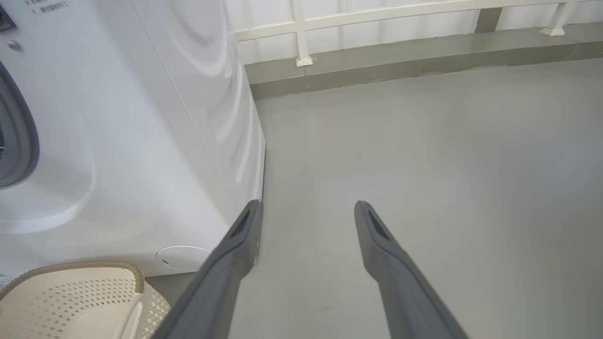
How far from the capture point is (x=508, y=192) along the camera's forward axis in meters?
0.474

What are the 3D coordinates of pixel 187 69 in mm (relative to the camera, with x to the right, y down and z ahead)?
(-135, -117, 269)

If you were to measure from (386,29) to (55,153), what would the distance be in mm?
1095

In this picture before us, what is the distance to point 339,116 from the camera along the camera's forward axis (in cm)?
79.5

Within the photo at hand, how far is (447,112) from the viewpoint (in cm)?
72.3

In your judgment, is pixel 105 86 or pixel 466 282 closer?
pixel 105 86

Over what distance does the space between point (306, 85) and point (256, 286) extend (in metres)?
0.714

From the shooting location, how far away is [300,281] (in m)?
0.410

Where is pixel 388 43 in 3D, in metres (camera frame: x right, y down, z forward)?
(0.380, -0.538, 0.980)

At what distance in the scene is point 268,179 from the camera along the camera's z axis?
0.615 metres

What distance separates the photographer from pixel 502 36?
0.907 m

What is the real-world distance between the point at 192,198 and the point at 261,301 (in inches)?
9.13

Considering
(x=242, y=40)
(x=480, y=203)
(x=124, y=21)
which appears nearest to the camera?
(x=124, y=21)

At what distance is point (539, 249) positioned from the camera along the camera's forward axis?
37.9cm

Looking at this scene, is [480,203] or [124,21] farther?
[480,203]

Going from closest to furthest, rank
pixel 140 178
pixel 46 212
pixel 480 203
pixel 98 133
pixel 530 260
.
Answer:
pixel 98 133 → pixel 140 178 → pixel 46 212 → pixel 530 260 → pixel 480 203

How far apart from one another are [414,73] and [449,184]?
1.900 feet

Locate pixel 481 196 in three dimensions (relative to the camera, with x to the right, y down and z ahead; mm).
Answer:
(386, 61, 479)

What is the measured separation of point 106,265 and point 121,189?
0.181m

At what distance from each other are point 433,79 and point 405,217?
2.294 ft

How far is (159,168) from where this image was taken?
250 mm

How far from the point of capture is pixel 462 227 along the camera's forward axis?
43.6 centimetres
